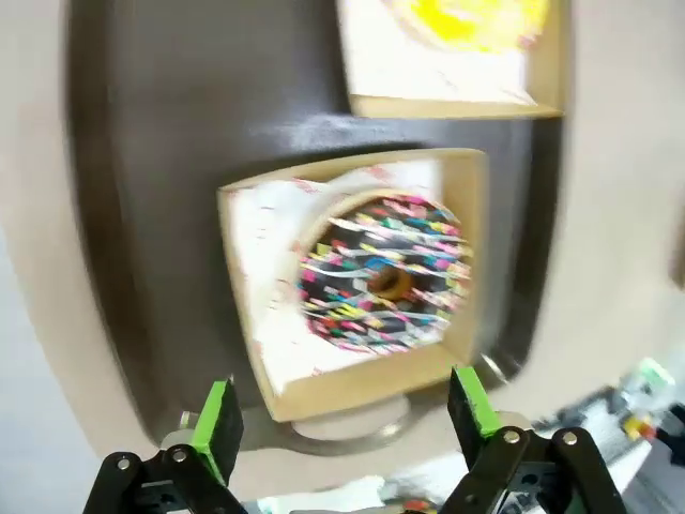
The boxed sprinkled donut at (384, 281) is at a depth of 19.7 cm.
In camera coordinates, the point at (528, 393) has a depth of 33.8 cm.
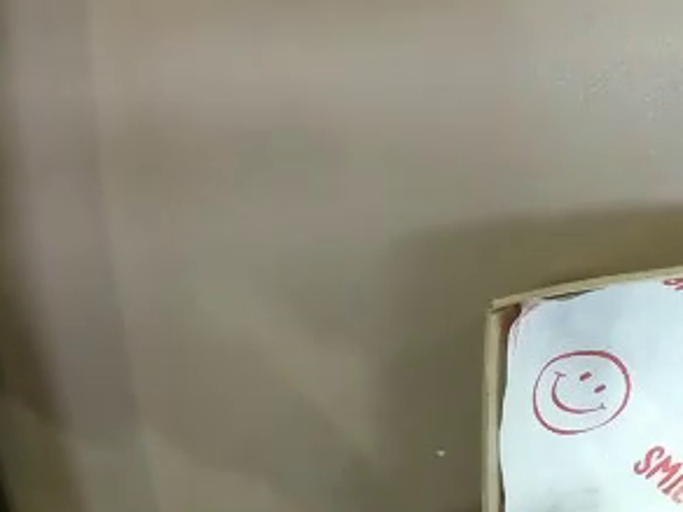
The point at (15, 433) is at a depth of 16.4 cm.
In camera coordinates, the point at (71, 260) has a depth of 15.4 cm.
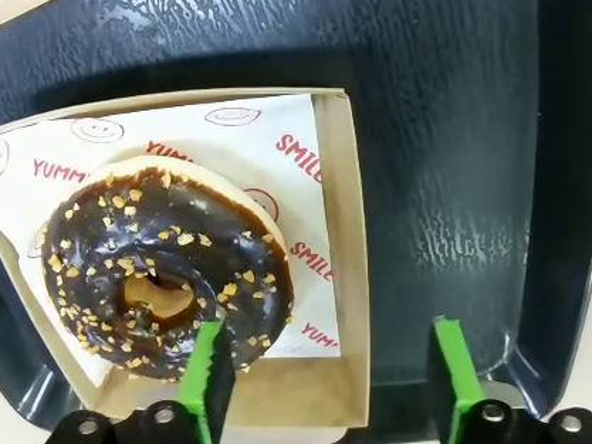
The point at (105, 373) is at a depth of 21.5 cm.
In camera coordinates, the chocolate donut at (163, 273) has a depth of 15.8 cm.
